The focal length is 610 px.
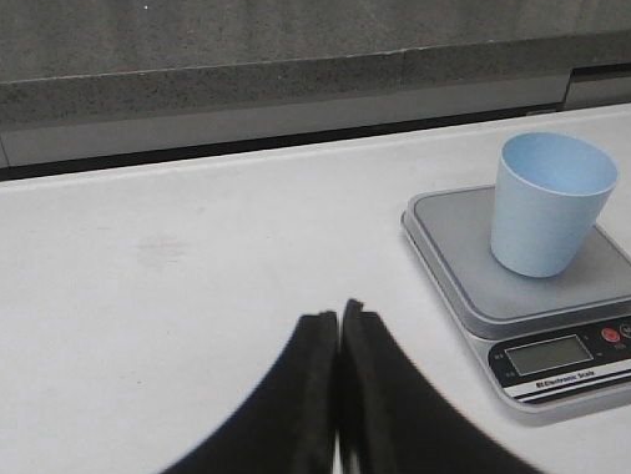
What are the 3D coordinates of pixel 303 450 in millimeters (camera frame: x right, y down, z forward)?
(-1, 24, 72)

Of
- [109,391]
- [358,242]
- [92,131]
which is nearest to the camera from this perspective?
[109,391]

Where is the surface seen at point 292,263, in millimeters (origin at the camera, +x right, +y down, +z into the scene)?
(-18, 21, 492)

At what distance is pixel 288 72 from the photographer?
0.57m

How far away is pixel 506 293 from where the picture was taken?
1.379 ft

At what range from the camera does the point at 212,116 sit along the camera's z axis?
0.59 m

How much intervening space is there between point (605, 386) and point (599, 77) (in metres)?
0.44

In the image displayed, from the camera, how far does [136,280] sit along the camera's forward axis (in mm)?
475

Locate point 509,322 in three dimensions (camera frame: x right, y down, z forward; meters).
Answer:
(0.127, 0.056, 0.401)

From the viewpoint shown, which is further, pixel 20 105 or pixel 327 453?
pixel 20 105

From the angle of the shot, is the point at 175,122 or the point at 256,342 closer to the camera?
the point at 256,342

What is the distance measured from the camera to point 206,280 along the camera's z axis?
0.47m

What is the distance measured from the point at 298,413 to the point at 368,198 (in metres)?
0.49

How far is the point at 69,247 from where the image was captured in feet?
1.64

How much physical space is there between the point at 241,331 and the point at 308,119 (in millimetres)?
266

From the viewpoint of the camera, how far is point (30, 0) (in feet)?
2.14

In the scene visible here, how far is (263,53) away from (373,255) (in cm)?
22.4

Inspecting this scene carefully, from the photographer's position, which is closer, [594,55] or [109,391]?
[109,391]

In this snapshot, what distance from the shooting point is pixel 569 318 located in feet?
1.36

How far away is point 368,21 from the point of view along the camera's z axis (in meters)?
0.64

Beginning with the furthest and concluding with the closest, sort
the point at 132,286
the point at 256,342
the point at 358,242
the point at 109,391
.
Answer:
1. the point at 358,242
2. the point at 132,286
3. the point at 256,342
4. the point at 109,391

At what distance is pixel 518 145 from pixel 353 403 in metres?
0.36

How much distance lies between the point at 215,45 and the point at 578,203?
1.213ft
